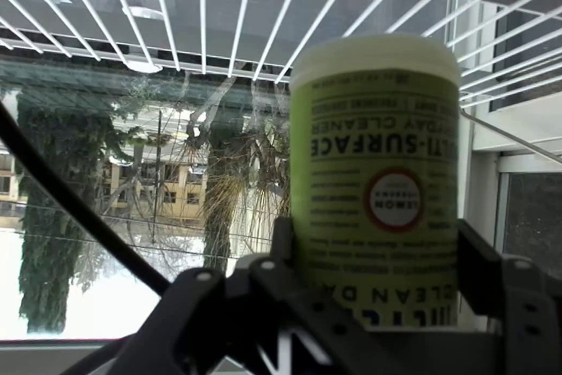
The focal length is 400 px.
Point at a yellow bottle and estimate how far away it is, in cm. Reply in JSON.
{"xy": [347, 142], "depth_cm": 13.1}
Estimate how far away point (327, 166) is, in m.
0.135
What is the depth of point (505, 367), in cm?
7.3
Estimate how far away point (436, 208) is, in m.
0.131
